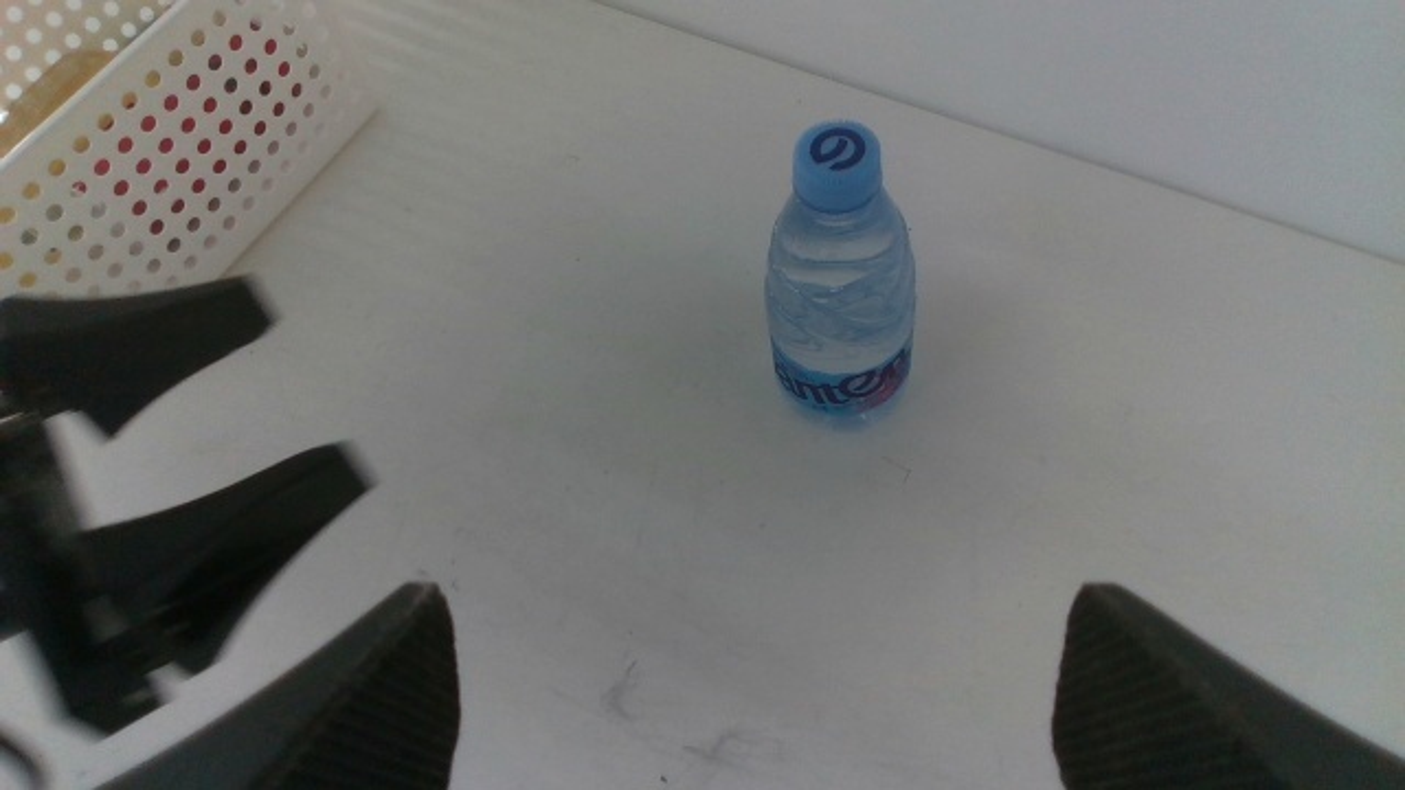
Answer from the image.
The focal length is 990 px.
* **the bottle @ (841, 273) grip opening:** 6.1 cm.
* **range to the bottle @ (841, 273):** 39.3 cm.
